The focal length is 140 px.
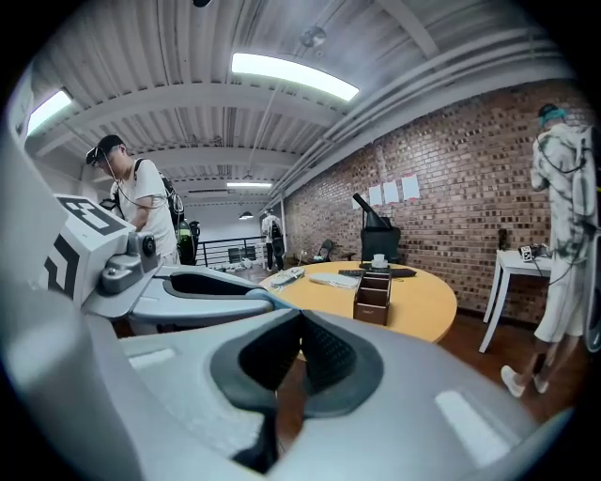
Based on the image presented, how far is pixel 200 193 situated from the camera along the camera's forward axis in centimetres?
429.2

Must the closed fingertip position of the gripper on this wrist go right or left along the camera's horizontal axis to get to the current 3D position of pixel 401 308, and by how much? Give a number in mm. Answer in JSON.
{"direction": "right", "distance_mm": 352}

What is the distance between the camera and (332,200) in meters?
2.96

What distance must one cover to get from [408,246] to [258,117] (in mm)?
3102

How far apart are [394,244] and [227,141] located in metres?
3.53

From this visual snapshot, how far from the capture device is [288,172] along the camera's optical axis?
347.4 centimetres

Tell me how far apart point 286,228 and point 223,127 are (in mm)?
3870

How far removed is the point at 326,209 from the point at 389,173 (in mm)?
1626

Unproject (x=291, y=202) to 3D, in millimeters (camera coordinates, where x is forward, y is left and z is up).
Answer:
(4793, 349, 1240)

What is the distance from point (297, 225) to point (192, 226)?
327.0 centimetres

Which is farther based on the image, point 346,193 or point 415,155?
point 346,193

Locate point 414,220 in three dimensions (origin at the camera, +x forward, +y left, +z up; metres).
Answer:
(1.536, -1.454, 0.232)

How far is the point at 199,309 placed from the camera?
0.07 meters

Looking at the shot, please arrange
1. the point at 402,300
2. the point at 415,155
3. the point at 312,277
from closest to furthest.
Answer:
the point at 402,300
the point at 312,277
the point at 415,155

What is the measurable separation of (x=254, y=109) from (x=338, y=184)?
1996 millimetres

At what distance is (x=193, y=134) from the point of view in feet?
6.33

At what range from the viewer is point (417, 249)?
5.020 ft

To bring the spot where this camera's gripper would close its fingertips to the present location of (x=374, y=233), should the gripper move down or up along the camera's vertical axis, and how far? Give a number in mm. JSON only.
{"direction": "up", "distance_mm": 116}

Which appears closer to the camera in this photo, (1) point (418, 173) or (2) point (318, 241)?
(1) point (418, 173)

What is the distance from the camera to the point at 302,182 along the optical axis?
396.5 centimetres

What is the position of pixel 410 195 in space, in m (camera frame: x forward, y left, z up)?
(1.537, -1.420, 0.553)

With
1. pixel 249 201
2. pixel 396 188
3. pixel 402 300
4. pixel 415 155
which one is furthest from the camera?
pixel 249 201

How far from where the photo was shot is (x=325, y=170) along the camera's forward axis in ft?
10.08

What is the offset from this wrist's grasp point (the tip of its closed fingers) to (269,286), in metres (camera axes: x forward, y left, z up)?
(0.639, 0.172, -0.210)

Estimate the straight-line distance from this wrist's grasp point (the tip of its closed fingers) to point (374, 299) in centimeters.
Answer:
39.7

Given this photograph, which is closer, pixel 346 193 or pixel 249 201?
pixel 346 193

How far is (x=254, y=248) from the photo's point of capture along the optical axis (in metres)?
4.60
